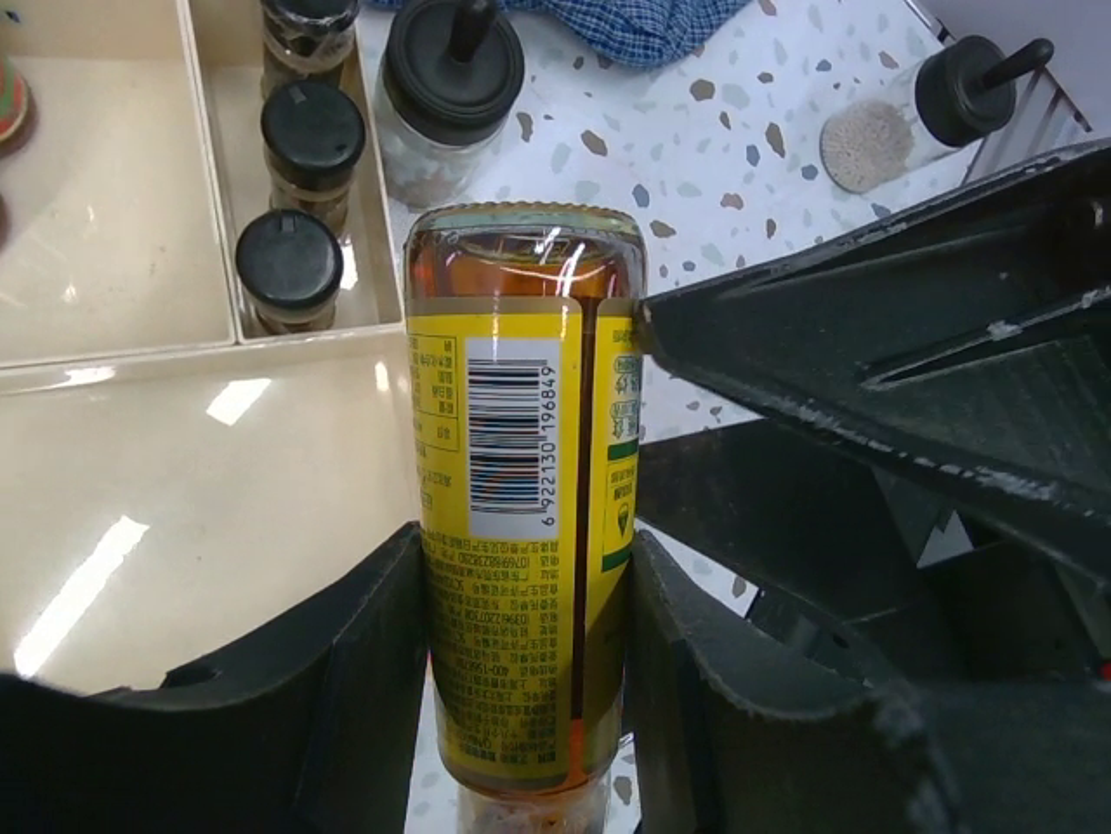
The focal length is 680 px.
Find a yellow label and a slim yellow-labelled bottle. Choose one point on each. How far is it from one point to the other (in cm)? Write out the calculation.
Yellow label: at (495, 377), depth ≈ 10.7 cm
Slim yellow-labelled bottle: at (523, 291), depth ≈ 10.5 cm
Offset in the image plane ≈ 1.4 cm
Depth offset = 10.7 - 10.5 = 0.2 cm
Distance = √(offset in the image plane² + depth offset²) = √(1.4² + 0.2²) = 1.4 cm
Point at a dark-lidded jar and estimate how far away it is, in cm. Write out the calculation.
Position in the image: (287, 252)
Opposite edges: (238, 271), (342, 271)
Apparent size = 342 - 238 = 104 px
Real size ≈ 3.9 cm
Distance from the camera = focal length · real size / apparent size = 680 · 3.9 / 104 = 25.5 cm
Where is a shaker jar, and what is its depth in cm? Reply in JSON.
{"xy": [453, 61], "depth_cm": 29.6}
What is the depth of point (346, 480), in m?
0.378
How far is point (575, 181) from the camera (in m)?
0.436
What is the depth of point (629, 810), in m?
0.091
